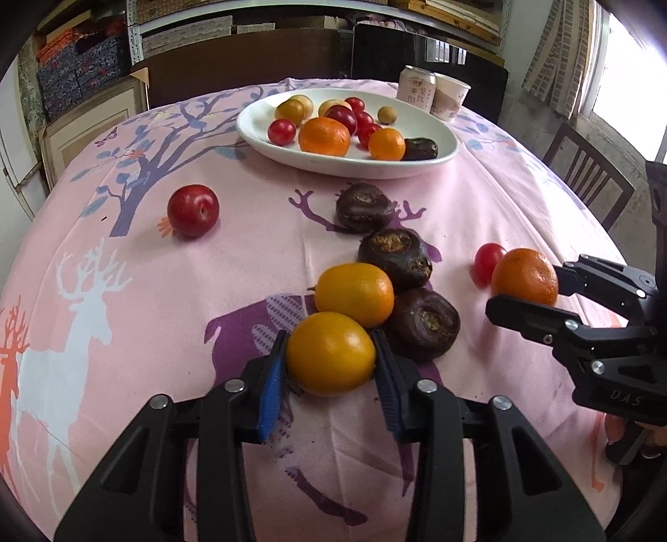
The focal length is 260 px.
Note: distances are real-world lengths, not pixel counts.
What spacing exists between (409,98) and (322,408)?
44.4 cm

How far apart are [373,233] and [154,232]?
0.169 m

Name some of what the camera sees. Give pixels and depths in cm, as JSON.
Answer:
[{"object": "big pink cloth", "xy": [125, 292], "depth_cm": 13.6}, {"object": "paper cup", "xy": [450, 98], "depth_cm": 33.3}, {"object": "wide white plate", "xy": [442, 142], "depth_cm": 25.5}, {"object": "red plum", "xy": [194, 211], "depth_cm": 15.1}, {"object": "yellow-orange fruit", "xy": [329, 352], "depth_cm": 9.4}, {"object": "can", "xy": [415, 94], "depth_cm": 32.8}]

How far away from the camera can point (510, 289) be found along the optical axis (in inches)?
4.32

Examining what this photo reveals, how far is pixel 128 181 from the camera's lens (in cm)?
21.1

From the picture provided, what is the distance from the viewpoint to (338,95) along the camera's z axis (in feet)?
1.060

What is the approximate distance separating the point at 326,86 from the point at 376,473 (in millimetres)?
576

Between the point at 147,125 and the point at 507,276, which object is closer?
the point at 507,276

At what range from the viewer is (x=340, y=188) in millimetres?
211

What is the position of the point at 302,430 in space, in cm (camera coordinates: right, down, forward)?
(-1.3, 7.4, 10.6)

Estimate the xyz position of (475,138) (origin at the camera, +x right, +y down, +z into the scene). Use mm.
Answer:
(240, -225, 331)

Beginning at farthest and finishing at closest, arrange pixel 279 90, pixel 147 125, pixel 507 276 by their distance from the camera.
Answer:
pixel 279 90, pixel 147 125, pixel 507 276

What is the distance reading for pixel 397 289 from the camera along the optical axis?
14.5cm

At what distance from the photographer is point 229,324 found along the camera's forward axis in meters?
0.135

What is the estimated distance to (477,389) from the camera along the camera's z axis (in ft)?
0.390

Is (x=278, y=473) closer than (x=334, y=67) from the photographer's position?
Yes

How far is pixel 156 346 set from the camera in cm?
12.0

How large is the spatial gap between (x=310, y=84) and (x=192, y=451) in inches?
23.16
